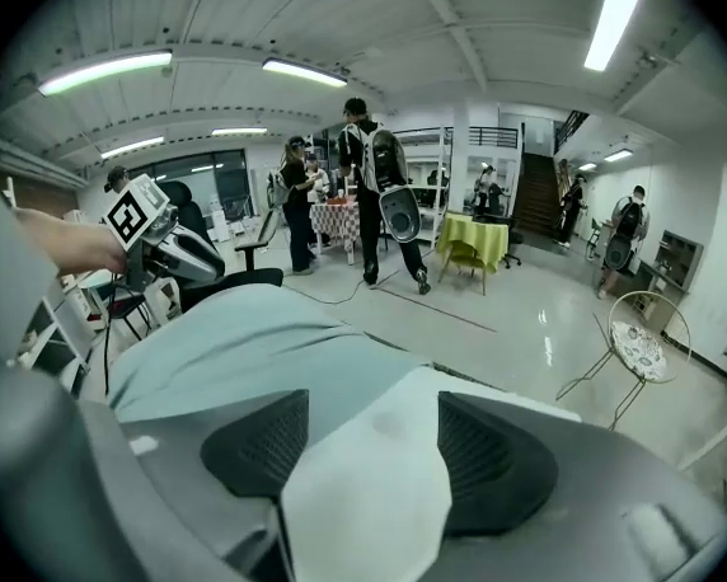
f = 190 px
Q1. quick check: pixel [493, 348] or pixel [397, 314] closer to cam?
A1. Pixel [493, 348].

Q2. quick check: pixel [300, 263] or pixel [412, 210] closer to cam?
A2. Pixel [412, 210].

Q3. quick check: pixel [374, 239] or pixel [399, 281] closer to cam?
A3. Pixel [374, 239].

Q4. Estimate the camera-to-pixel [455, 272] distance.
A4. 7.5 feet.

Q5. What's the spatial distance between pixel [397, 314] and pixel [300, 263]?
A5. 4.7 feet.

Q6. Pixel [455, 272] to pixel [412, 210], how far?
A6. 3.9 feet.

